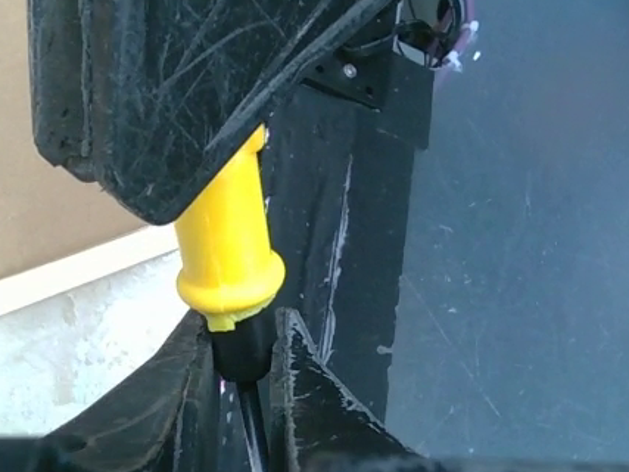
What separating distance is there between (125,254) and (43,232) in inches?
1.67

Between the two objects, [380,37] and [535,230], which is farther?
[535,230]

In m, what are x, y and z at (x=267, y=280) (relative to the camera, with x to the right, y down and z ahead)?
(-0.008, 0.007, 0.107)

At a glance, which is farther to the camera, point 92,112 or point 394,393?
point 394,393

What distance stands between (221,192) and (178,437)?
3.9 centimetres

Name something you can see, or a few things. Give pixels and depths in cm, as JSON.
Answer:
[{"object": "screwdriver", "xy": [229, 233], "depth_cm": 10.1}]

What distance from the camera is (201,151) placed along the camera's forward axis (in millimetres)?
81

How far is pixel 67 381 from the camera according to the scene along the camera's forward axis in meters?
0.304

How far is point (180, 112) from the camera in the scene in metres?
0.078

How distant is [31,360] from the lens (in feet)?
0.978

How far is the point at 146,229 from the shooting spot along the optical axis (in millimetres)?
336

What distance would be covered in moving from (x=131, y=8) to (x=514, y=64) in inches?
19.80

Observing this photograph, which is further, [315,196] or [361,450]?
[315,196]

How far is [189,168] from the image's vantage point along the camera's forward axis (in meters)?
0.081

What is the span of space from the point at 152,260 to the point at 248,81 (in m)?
0.271

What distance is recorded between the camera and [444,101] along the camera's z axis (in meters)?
0.473

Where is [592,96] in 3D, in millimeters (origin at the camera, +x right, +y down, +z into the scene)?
(247, -124, 569)

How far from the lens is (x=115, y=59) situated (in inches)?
2.79
